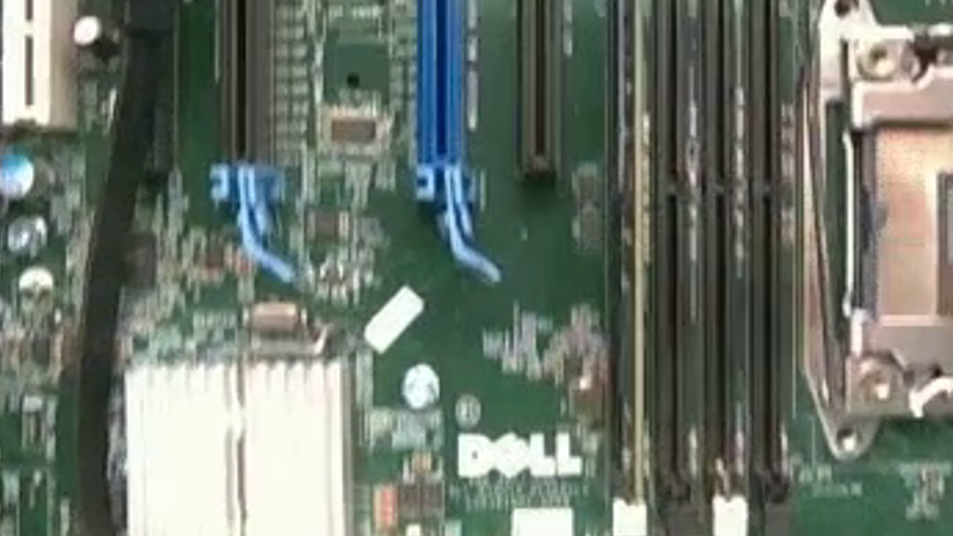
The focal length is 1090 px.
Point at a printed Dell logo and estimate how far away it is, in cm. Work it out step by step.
Location: (515, 457)
Endpoints: (456, 457), (575, 454)
Size in the image = √((575 − 456)² + (457 − 454)²) = 119 px
True size ≈ 2.5 cm
Depth = focal length × true size ÷ size in the image = 1090 × 2.5 ÷ 119 = 22.9 cm
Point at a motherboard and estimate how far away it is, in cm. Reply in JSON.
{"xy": [667, 153], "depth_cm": 23.5}
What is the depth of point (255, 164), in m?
0.224
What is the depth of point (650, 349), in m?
0.234
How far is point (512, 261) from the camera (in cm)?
23.5
